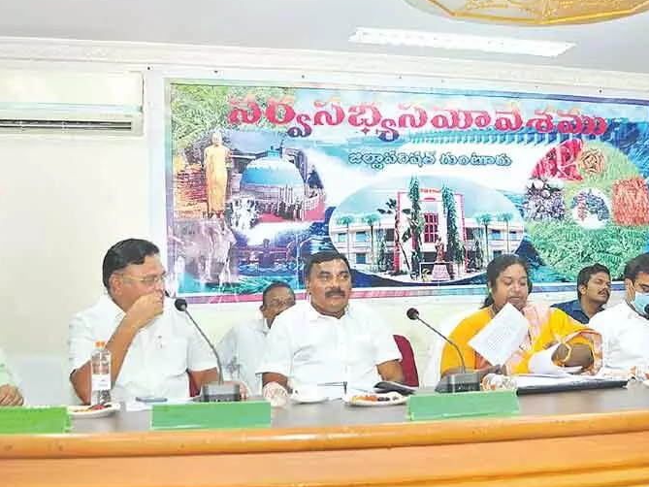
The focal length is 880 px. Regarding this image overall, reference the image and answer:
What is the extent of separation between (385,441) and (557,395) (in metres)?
0.89

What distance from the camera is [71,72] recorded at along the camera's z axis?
5.17 meters

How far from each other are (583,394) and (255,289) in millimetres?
3055

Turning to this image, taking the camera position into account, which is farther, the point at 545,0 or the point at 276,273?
the point at 276,273

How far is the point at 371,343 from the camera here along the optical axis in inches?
153

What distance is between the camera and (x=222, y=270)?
5409 mm

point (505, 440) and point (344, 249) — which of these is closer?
point (505, 440)

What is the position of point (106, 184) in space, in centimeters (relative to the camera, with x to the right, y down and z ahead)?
(-127, -34, 537)

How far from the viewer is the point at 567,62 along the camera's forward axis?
19.0 ft

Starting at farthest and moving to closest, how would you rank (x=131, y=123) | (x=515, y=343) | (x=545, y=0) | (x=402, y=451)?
(x=131, y=123) > (x=515, y=343) > (x=545, y=0) > (x=402, y=451)

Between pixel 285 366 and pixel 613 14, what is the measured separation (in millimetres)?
1927

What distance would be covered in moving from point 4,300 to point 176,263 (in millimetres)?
959

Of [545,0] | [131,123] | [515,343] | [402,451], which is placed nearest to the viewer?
[402,451]

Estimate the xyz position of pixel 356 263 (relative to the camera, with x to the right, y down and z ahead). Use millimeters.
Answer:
(206, 126, 5614)

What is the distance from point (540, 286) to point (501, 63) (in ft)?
5.01

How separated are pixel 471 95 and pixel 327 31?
1.26 meters

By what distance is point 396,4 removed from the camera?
4585 millimetres

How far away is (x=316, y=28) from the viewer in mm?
5026

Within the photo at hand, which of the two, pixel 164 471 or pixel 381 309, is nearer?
pixel 164 471

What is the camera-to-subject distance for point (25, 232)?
530 cm

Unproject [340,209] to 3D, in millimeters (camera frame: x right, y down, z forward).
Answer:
(108, -217, 5612)

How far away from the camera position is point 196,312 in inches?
210

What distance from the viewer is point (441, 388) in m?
2.82
